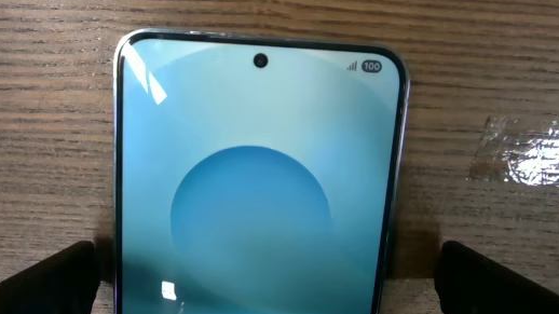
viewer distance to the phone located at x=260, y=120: 9 cm.
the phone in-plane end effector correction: Left 0 cm / up 4 cm.
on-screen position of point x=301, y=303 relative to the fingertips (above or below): Below.
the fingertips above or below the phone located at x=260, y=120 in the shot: Below.
